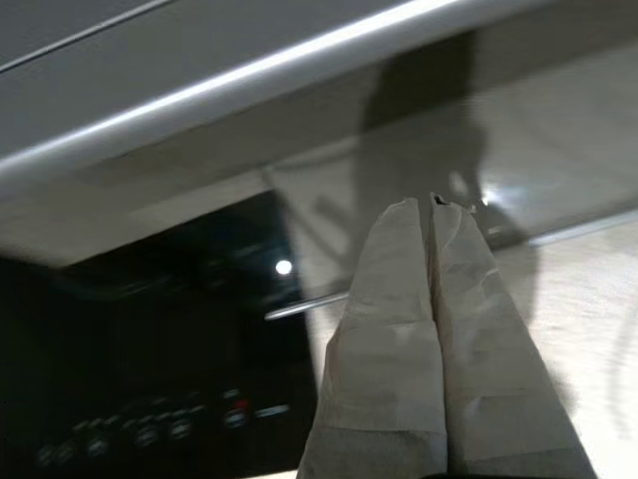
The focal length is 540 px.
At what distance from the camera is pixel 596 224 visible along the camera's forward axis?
33.0 cm

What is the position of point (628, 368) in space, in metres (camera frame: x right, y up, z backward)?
(0.190, -0.079, -0.309)

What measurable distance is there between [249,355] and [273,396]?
0.118 ft

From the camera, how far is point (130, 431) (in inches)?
16.84

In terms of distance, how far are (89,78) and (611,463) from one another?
332mm

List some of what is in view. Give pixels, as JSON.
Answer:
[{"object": "door glass", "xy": [586, 138]}]

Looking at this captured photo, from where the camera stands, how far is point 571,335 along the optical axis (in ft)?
1.071

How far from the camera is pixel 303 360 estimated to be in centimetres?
38.5

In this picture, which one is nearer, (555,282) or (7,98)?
(7,98)

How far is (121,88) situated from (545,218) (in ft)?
0.821

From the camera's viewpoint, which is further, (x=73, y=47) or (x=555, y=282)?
(x=555, y=282)

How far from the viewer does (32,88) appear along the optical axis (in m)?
0.150

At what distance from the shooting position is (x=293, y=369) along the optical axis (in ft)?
1.271

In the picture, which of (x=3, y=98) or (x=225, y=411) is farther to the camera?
(x=225, y=411)

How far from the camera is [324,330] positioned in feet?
1.268

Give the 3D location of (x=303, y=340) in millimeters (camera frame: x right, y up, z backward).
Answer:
(-11, -73, -390)

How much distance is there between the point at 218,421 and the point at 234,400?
0.79 inches

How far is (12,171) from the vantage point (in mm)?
152
